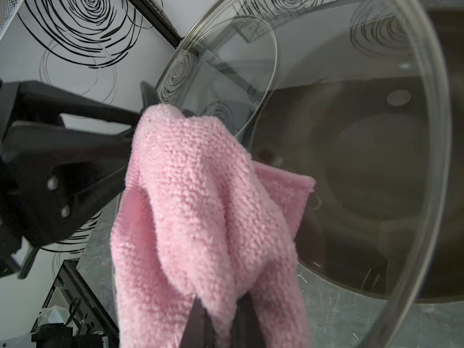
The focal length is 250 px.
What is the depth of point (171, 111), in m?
0.11
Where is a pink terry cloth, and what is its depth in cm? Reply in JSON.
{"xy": [210, 215], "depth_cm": 8.3}
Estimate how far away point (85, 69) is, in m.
0.68
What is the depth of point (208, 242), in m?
0.08
